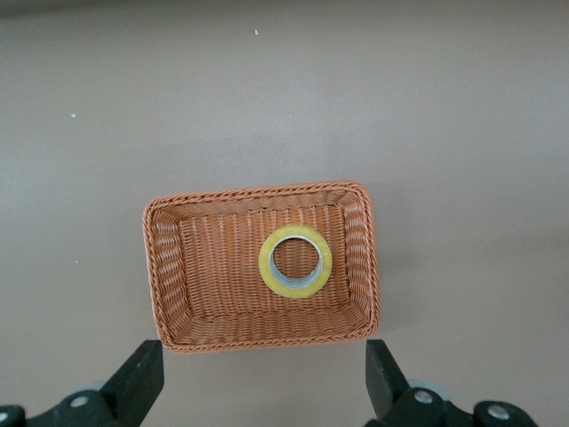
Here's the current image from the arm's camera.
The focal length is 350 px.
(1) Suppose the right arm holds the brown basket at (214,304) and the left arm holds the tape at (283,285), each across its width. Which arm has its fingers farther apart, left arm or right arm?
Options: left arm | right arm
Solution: right arm
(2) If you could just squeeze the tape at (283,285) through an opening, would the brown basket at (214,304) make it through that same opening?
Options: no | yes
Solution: no
